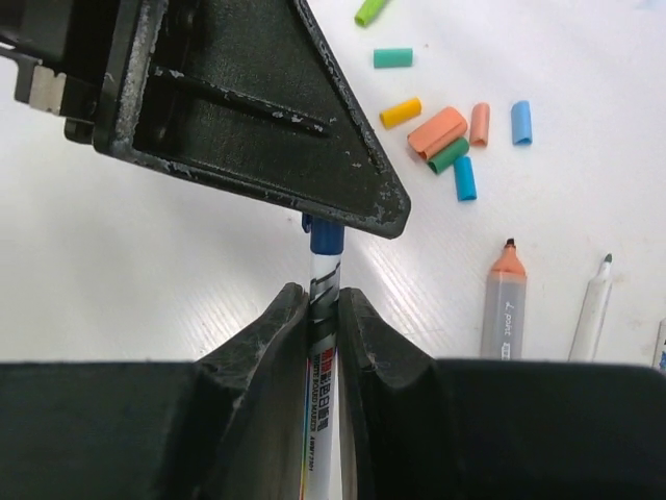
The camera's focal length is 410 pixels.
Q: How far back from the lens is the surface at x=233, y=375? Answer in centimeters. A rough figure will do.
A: 7 cm
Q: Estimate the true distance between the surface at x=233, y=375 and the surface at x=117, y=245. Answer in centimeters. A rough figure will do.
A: 28 cm
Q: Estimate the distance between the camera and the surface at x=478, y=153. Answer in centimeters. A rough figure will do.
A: 30 cm
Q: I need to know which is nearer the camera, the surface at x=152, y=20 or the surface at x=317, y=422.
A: The surface at x=152, y=20
